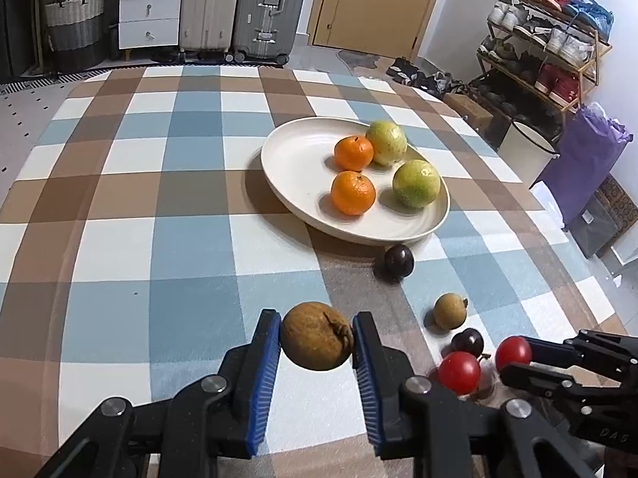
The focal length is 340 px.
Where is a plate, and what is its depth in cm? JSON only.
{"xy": [293, 164], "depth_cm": 34.2}
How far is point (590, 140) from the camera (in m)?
1.01
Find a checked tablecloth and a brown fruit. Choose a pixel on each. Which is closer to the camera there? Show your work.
Checked tablecloth: at (107, 246), depth ≈ 23.1 cm
Brown fruit: at (317, 337), depth ≈ 11.1 cm
Comparison: 11.1 < 23.1
Closer to the camera: brown fruit
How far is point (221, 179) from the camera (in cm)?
31.4
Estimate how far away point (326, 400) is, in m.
0.19
